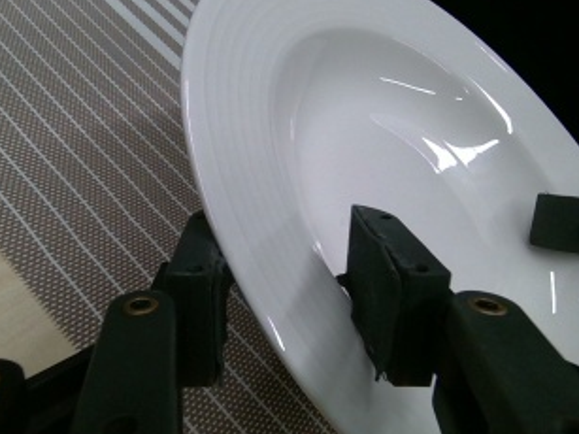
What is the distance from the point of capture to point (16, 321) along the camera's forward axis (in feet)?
0.43

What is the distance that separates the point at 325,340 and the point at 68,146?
16.0cm

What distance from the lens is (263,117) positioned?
4.31 inches

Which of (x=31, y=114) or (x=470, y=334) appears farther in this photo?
(x=31, y=114)

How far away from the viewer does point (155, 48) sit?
267mm

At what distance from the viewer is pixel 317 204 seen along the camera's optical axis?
0.14 m

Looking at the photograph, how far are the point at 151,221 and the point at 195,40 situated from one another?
0.322 feet

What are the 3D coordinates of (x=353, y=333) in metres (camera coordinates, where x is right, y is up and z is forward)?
(0.014, -0.025, 0.090)

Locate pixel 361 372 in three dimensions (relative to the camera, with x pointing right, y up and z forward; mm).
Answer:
(15, -32, 85)

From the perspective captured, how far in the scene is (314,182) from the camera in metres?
0.15

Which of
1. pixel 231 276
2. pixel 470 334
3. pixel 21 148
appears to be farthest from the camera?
pixel 21 148

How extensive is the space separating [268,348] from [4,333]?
9.8 centimetres

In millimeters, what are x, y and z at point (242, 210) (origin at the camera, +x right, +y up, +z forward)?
(-11, 1, 90)

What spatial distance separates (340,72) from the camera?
0.17 metres

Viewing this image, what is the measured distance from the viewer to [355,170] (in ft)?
0.56

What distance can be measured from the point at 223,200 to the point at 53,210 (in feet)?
0.36

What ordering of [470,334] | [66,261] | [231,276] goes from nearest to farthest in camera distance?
1. [470,334]
2. [231,276]
3. [66,261]

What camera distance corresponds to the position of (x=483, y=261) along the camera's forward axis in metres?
0.18

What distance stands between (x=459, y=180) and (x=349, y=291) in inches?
4.93

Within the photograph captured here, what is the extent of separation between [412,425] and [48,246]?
0.14 metres

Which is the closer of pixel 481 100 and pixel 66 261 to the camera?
pixel 66 261

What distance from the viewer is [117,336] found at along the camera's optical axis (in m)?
0.06
